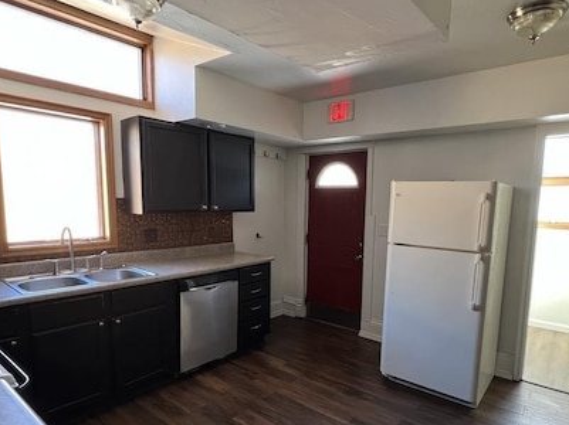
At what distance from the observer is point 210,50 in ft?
9.49

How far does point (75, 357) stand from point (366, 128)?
3.01 metres

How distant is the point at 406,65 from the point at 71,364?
3.19 metres

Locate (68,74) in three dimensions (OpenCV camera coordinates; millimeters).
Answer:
(-1642, -1039, 2973)

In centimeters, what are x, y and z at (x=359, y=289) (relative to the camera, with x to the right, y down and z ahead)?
(87, 90, 395)

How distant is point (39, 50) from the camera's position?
9.37 ft

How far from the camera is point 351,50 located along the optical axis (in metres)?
1.68

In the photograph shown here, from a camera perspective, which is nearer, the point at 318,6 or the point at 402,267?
the point at 318,6

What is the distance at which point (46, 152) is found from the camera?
9.43ft

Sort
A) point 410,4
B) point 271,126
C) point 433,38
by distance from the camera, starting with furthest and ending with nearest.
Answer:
point 271,126 > point 433,38 > point 410,4

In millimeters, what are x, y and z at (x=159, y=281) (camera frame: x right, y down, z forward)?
(-941, 542, 2744)

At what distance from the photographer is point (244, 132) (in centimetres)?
362

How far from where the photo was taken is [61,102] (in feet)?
9.50

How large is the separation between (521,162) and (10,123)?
154 inches

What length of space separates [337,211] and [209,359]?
2.13 metres

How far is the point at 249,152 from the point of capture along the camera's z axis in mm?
3752

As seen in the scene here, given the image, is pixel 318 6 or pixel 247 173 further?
pixel 247 173

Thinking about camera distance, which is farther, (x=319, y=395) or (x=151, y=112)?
(x=151, y=112)

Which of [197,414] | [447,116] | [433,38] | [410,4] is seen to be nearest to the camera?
[410,4]

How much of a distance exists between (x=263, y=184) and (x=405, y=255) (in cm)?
210

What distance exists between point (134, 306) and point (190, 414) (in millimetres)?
863

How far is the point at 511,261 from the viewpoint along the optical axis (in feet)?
9.50

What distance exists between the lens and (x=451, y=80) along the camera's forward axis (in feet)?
9.83
